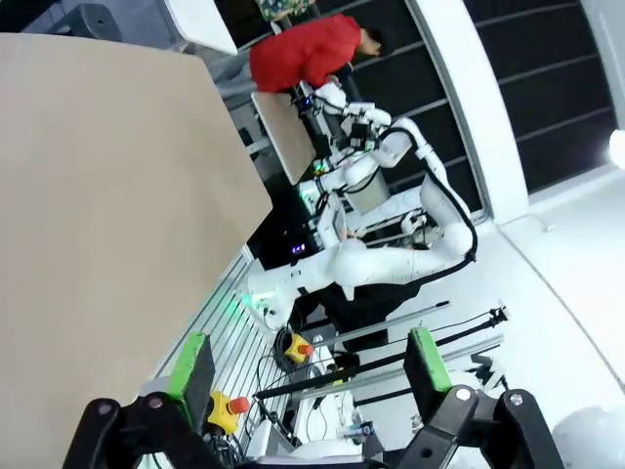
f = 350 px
the tan table at (89, 194)-point (447, 123) closer to camera: The tan table at (89, 194).
nearer the camera, point (563, 207) or point (118, 133): Point (118, 133).
viewer distance to point (92, 282): 42.7 cm.
point (144, 354) z-depth: 47.3 cm.
point (137, 133) camera range: 62.9 cm.
distance from camera to point (449, 129): 461.5 cm.
